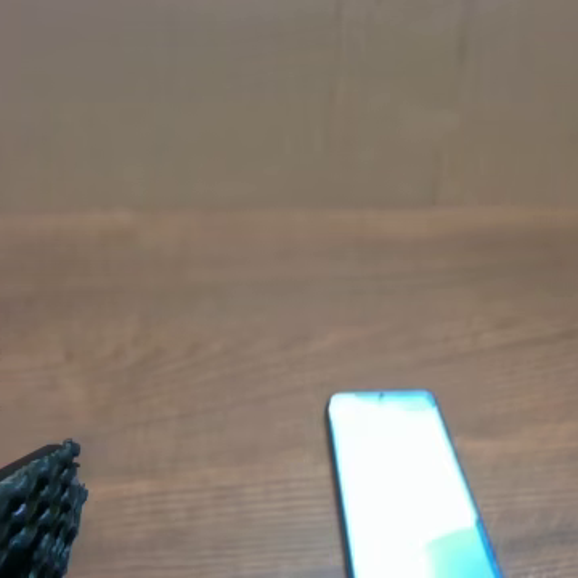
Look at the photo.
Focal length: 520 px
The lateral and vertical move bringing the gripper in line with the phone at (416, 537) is 47 mm to the right and 172 mm down.
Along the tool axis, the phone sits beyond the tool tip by 123 mm.
